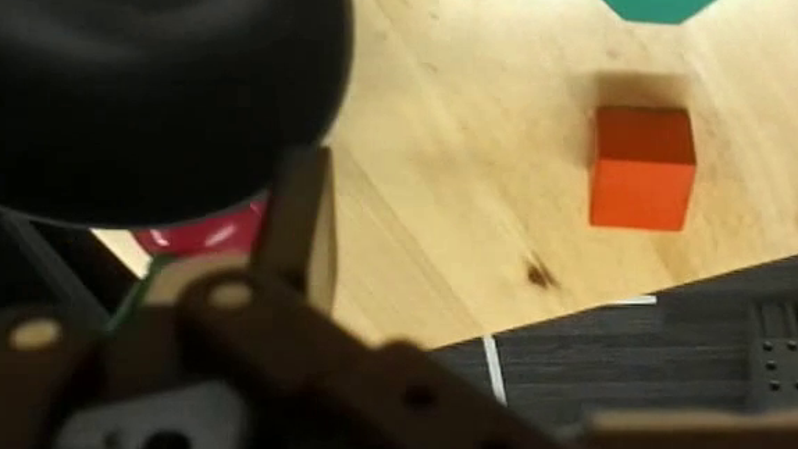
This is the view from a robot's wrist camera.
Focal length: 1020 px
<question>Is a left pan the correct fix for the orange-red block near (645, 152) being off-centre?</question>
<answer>no</answer>
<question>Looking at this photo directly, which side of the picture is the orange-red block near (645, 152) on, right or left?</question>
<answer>right</answer>
